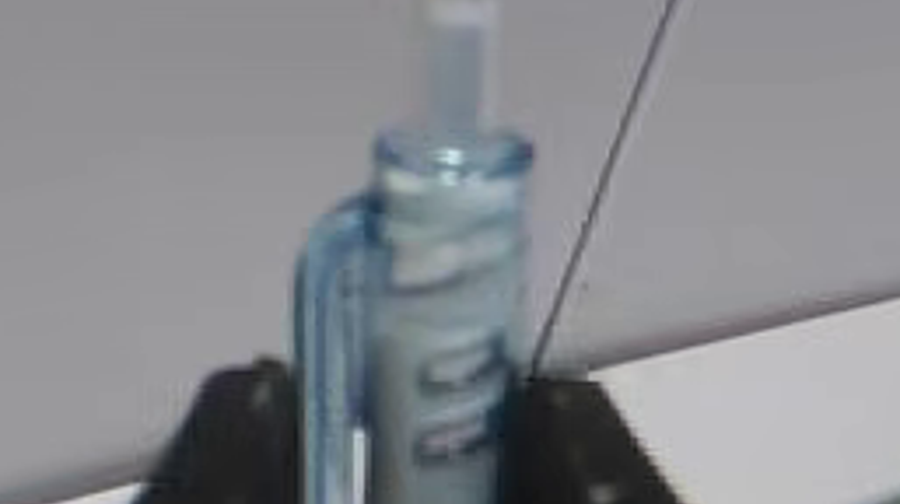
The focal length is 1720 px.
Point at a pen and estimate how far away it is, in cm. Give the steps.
Position in the image: (414, 267)
Opposite edges: (305, 448), (494, 457)
Span in pixels = √((494 - 305)² + (457 - 448)²) = 189 px
Actual span ≈ 1.2 cm
Depth = focal length × actual span / span in pixels = 1720 × 1.2 / 189 = 10.9 cm
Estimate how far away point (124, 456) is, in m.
0.41
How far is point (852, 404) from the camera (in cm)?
47.8
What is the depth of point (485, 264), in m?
0.11
